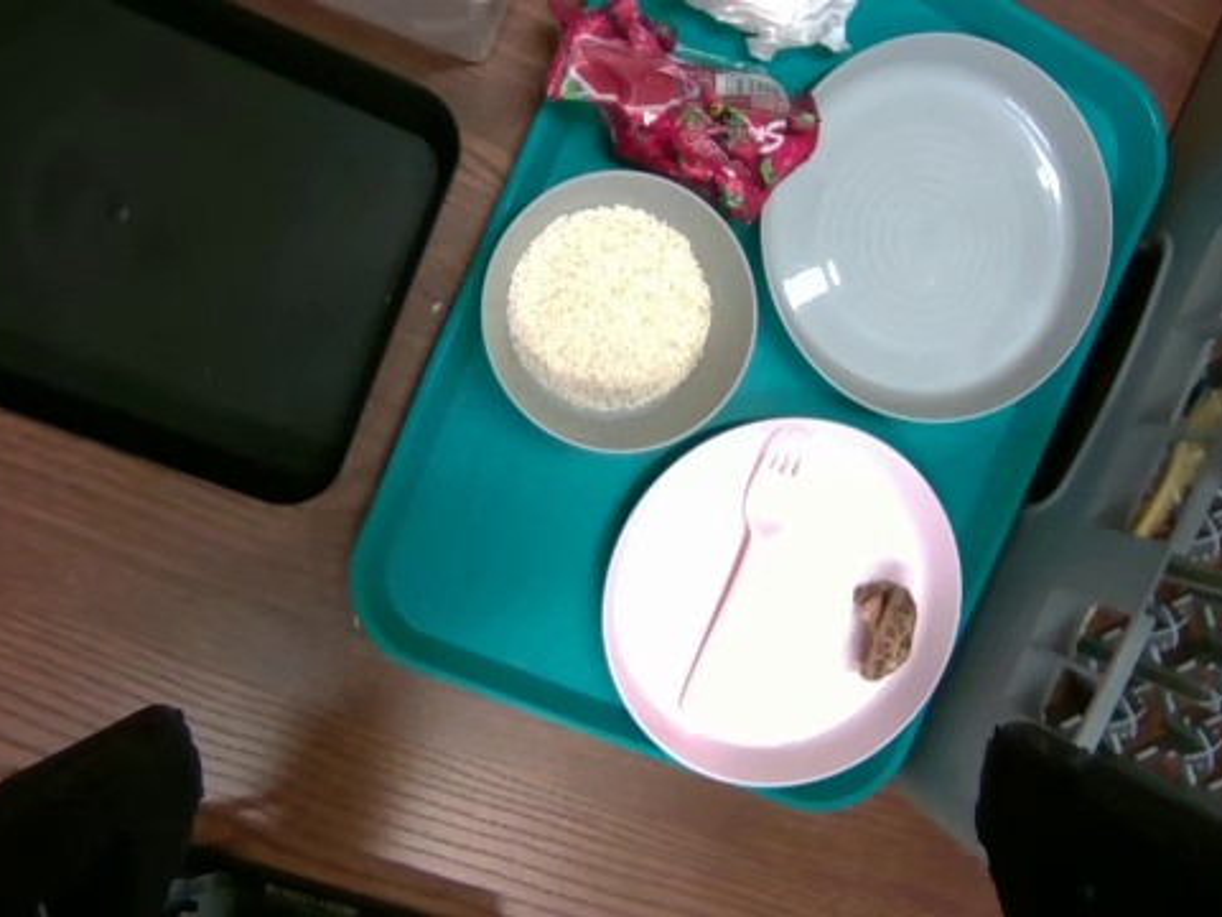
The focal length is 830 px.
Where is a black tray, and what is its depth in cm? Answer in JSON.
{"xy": [110, 189], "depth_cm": 36.3}
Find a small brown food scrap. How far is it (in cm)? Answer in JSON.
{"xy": [884, 607], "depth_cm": 42.4}
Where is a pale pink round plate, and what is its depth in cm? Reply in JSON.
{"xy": [782, 717], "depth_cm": 43.0}
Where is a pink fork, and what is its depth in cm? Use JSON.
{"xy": [767, 500], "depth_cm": 41.7}
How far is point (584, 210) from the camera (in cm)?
37.4
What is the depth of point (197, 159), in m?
0.367
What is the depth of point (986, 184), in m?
0.420
